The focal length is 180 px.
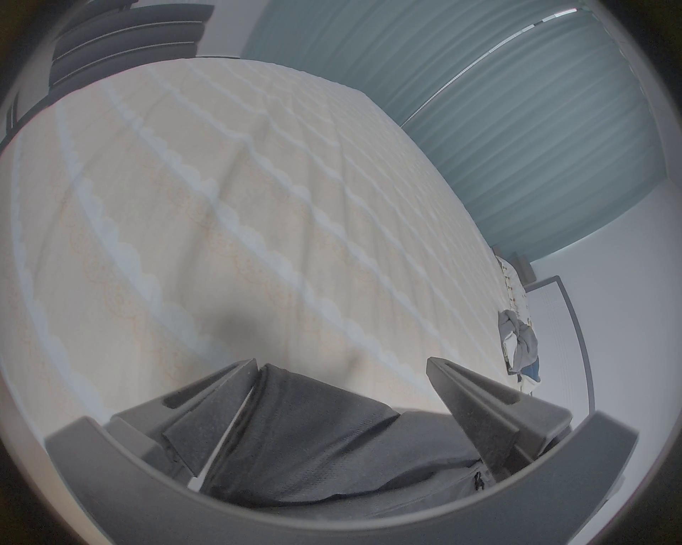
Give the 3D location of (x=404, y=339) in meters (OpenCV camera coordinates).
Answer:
(0.072, 0.075, 0.197)

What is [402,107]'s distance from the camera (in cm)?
102.0

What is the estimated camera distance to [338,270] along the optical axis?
6.93 inches

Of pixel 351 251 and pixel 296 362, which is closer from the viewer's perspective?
pixel 296 362

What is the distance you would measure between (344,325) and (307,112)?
37.8cm

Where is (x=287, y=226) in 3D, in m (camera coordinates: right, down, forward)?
(-0.047, -0.041, 0.158)

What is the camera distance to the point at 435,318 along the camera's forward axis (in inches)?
10.00

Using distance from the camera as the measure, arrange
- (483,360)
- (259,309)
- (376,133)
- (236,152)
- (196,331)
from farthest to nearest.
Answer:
(376,133) > (483,360) > (236,152) > (259,309) > (196,331)

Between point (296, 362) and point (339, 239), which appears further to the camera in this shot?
point (339, 239)

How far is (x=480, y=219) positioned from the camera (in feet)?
4.410

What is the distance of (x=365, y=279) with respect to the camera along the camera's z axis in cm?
19.4

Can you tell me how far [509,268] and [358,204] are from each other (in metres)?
1.522

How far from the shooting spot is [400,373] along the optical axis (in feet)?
0.570

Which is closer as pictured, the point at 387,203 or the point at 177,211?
the point at 177,211

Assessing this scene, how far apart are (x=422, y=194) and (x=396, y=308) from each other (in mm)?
392

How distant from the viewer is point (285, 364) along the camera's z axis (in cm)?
11.4

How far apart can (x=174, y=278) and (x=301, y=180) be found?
15.9 cm

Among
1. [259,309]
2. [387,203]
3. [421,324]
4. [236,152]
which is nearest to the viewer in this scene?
[259,309]

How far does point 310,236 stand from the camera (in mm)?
171

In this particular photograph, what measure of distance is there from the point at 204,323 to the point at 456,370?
139 millimetres

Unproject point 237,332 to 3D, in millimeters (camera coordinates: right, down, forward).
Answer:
(-66, 38, 106)

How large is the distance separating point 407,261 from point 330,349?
18.1cm

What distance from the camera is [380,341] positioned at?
0.174 metres
